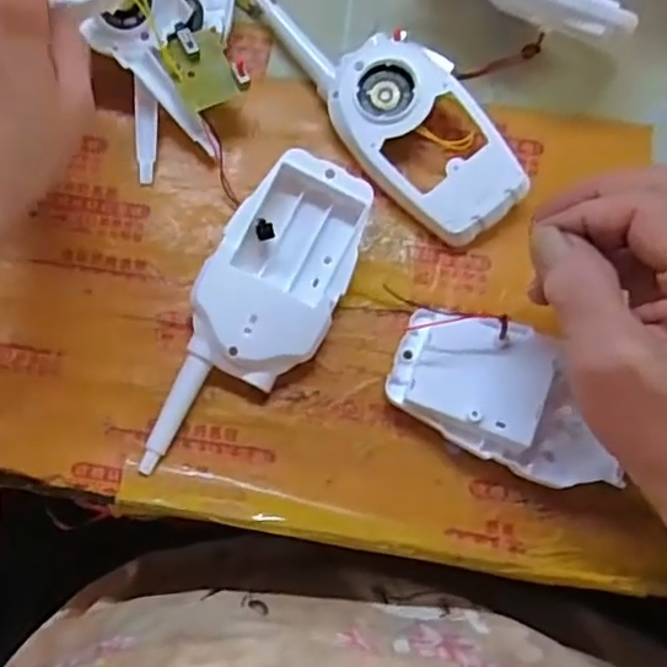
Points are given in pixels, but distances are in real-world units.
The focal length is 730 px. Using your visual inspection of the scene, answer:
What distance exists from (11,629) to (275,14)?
0.416 metres

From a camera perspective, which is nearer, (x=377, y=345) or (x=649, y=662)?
(x=377, y=345)

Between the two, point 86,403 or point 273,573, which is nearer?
point 86,403

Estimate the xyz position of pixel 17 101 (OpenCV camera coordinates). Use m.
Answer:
(-0.110, -0.081, 0.244)

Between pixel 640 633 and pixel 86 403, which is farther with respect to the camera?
pixel 640 633

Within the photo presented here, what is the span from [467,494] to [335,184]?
0.516 ft

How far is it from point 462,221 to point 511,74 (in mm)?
98

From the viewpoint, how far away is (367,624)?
0.343 metres

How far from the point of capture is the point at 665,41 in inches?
17.31

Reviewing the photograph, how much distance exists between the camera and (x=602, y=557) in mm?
347

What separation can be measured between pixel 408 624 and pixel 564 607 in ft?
0.361

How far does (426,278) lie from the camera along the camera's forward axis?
37.0 centimetres

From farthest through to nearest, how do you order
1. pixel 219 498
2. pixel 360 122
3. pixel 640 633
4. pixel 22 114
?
1. pixel 640 633
2. pixel 360 122
3. pixel 219 498
4. pixel 22 114

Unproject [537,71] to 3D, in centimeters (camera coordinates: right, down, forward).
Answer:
(10.4, -13.6, 40.2)

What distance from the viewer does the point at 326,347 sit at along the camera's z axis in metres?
0.356

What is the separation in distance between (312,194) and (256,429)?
0.383 ft

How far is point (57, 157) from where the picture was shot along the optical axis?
0.260 m

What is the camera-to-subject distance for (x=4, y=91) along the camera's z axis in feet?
0.787

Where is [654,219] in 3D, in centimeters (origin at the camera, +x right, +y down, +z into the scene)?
(11.1, -4.0, 27.7)

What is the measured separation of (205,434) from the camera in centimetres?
34.1

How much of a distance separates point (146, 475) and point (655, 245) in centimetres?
22.7

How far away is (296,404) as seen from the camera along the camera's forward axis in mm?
348

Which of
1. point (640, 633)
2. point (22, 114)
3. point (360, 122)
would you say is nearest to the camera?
point (22, 114)
